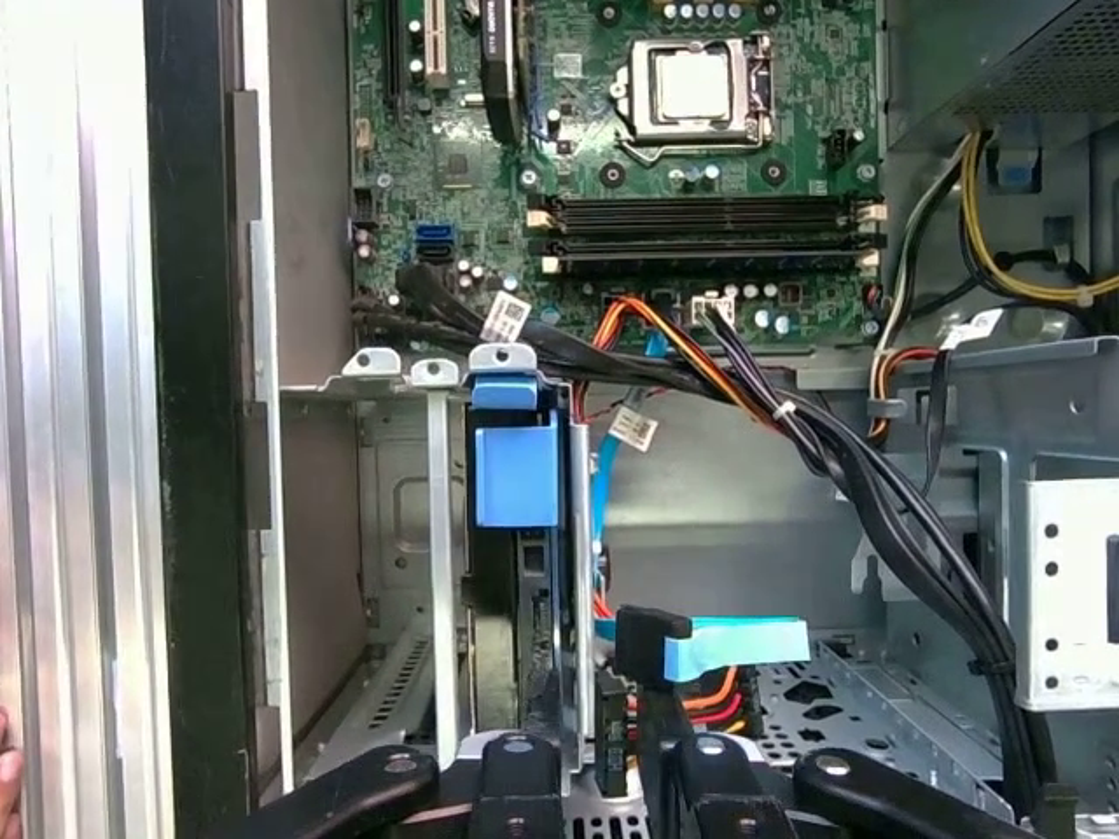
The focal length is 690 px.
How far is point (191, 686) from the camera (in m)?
0.164
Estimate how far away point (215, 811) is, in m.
0.165
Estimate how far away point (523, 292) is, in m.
0.317
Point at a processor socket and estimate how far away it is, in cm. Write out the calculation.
Position in the image: (686, 91)
Opposite edges: (611, 90), (771, 90)
Span in the image = 771 - 611 = 160 px
Physical span: about 7.4 cm
Depth = focal length * physical span / span in the image = 690 * 7.4 / 160 = 31.9 cm
